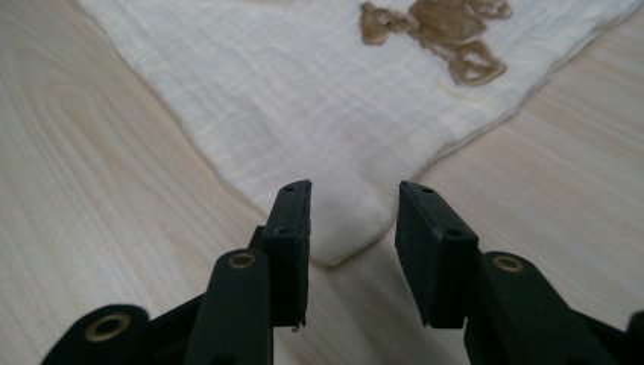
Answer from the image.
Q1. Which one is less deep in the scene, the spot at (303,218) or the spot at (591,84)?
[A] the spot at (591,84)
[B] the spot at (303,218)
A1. B

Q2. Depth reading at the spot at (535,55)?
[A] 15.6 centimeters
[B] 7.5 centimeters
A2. A

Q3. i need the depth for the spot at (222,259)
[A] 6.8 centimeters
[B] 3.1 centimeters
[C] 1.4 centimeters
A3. A

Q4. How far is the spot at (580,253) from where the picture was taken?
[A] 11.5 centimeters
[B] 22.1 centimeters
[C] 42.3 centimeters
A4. A

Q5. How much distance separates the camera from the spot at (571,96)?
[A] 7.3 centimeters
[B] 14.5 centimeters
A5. B

